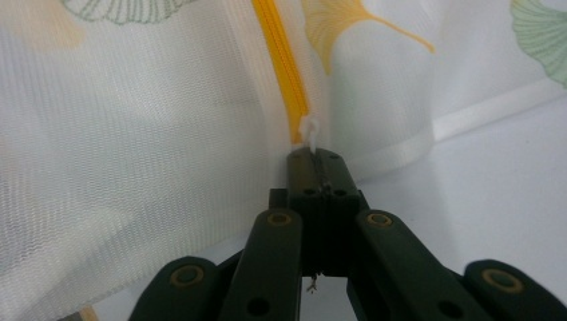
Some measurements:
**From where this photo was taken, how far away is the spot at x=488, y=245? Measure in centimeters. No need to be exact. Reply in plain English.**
The distance from the camera to the spot at x=488, y=245 is 15 centimeters.

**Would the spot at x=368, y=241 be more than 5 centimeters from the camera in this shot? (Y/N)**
Y

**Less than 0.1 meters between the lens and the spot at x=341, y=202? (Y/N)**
Y

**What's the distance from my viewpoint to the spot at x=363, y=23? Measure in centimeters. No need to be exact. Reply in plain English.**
From where the picture was taken, the spot at x=363, y=23 is about 11 centimeters away.

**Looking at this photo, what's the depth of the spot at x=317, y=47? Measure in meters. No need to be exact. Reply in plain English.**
From where the picture was taken, the spot at x=317, y=47 is about 0.11 meters away.

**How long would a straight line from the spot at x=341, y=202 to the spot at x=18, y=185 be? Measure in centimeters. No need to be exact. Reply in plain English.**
As the crow flies, the spot at x=341, y=202 to the spot at x=18, y=185 is 10 centimeters.

